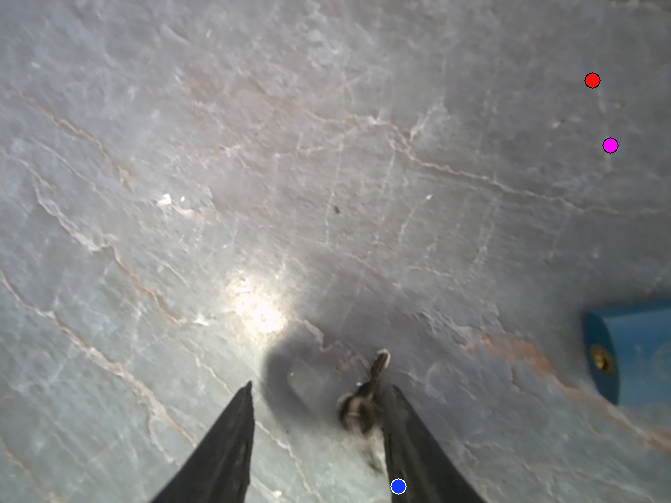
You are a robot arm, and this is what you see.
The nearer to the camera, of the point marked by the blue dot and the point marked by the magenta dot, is the point marked by the blue dot.
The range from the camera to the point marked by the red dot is 83mm.
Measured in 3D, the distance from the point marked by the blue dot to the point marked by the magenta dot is 101mm.
